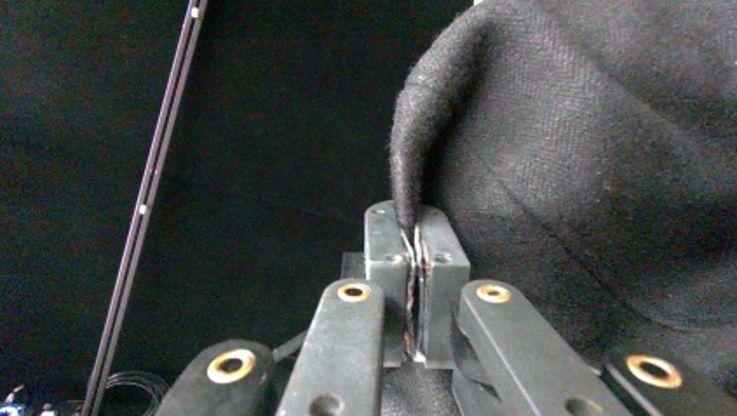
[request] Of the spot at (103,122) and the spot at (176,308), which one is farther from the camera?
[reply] the spot at (176,308)
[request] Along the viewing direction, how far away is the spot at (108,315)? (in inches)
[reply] 41.7 inches
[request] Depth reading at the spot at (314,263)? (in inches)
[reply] 50.8 inches
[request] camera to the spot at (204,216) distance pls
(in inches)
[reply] 44.4 inches
